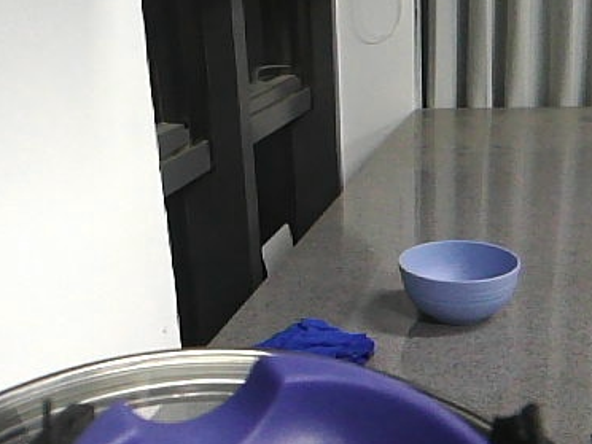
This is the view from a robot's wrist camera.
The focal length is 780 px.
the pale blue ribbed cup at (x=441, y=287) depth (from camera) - 91 cm.
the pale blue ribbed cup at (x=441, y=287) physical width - 13 cm.
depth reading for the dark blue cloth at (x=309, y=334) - 87 cm.
